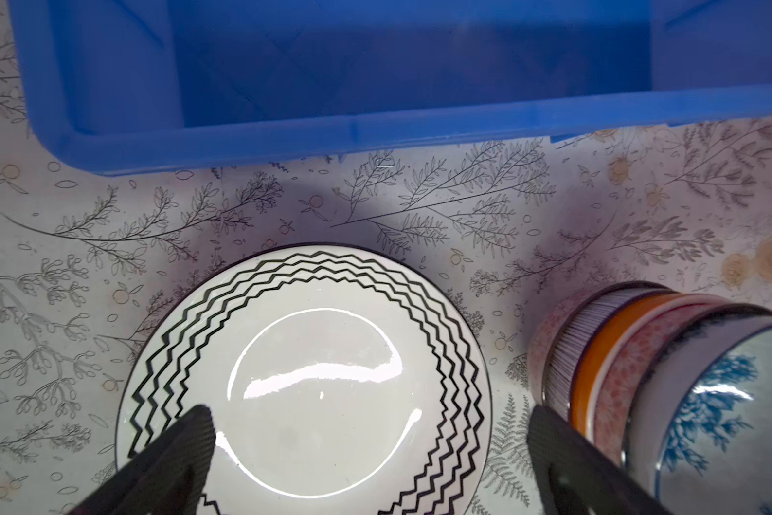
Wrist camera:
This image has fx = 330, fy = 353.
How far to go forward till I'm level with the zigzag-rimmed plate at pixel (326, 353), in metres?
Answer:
That'd be 0.098 m.
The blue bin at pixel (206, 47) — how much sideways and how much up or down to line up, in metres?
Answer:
Roughly 0.098 m left and 0.095 m up.
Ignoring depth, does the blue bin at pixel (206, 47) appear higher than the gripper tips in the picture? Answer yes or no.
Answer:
Yes.
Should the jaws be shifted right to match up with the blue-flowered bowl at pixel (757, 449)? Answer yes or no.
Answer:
Yes
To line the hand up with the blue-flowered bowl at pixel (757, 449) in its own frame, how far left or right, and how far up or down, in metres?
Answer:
The gripper should go 0.211 m right and 0.087 m down.
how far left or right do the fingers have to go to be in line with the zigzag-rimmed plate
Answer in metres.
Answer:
Just about 0.029 m left.
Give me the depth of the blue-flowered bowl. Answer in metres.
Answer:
The camera is 0.177 m from the blue-flowered bowl.
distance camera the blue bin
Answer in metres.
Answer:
Close to 0.198 m.
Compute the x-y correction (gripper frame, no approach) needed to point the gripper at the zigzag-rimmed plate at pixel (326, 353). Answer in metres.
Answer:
Go 0.029 m left and 0.072 m down.
